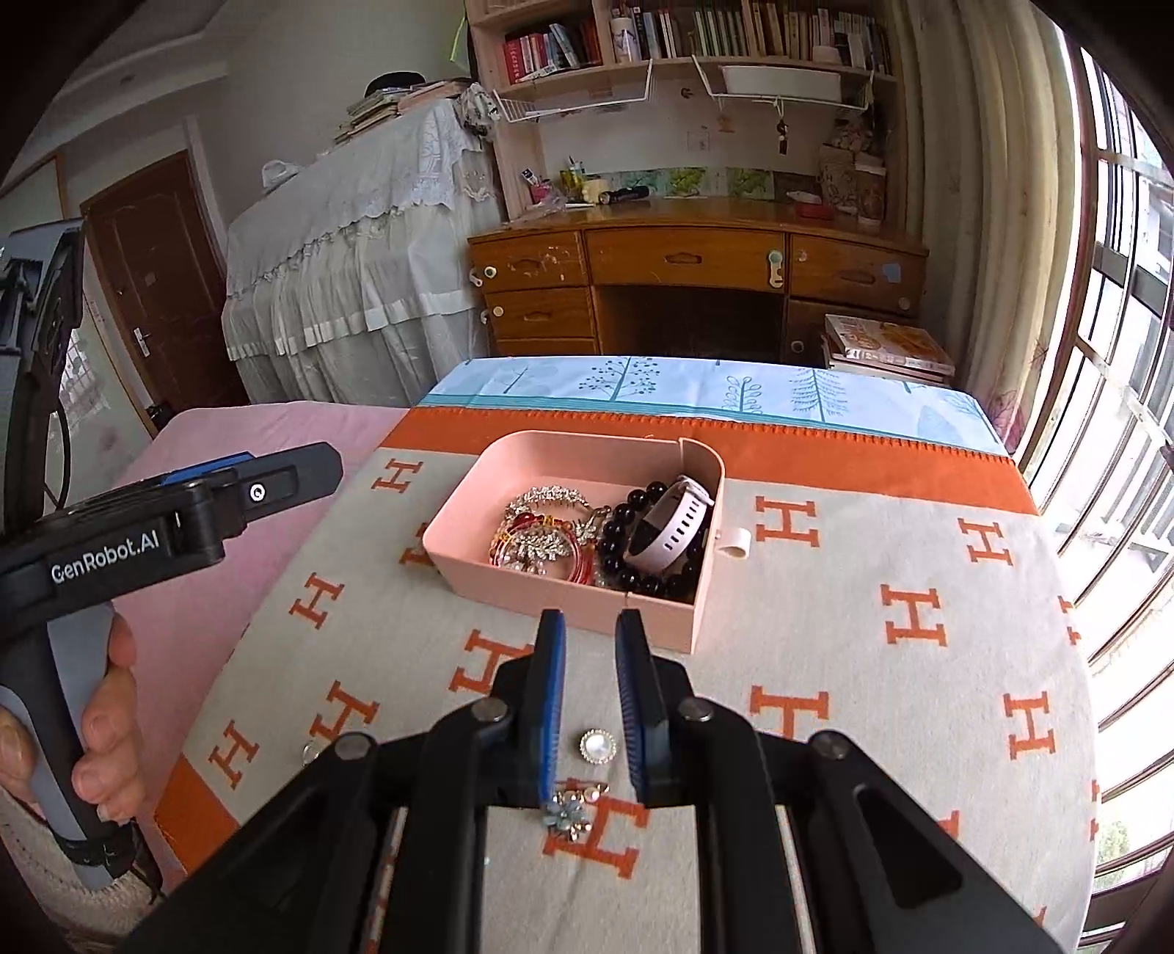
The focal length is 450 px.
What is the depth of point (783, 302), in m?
0.927
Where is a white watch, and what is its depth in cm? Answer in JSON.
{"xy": [672, 533], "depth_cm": 23.8}
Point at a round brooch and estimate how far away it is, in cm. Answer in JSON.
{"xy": [596, 747], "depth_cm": 20.7}
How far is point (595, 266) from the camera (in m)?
1.028
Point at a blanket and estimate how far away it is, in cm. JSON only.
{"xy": [881, 661], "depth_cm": 21.1}
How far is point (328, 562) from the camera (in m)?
0.342
